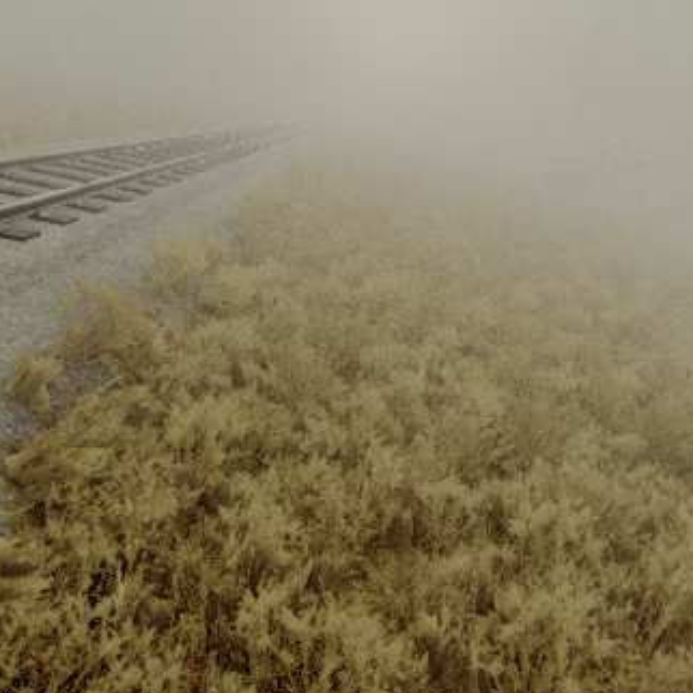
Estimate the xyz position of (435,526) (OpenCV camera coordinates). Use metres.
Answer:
(0.66, 1.22, 5.11)

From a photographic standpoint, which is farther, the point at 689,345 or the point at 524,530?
the point at 689,345

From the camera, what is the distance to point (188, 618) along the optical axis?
3840 mm

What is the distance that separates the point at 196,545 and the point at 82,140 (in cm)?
1628

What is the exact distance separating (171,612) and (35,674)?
3.64 feet

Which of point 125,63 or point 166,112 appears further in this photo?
point 125,63

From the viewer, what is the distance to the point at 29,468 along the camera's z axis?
4383 millimetres

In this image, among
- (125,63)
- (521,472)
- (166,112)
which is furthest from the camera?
(125,63)

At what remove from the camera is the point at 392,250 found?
44.4 ft

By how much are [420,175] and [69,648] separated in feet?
99.6

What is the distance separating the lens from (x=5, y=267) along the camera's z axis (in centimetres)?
692

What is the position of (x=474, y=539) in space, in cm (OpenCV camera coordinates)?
(93, 131, 508)

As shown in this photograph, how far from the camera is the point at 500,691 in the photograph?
12.5ft

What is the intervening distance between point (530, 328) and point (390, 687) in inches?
238

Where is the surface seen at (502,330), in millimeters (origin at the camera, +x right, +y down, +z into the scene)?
(2205, -283, 9561)

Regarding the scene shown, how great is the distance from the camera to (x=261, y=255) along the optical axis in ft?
37.0

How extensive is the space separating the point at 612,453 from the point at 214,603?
449cm

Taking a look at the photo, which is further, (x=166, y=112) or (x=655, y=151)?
(x=655, y=151)

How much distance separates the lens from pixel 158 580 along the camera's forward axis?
14.1 ft

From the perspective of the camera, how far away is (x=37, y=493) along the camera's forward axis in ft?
14.5

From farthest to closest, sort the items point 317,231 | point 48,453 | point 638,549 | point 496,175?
point 496,175 > point 317,231 > point 638,549 > point 48,453
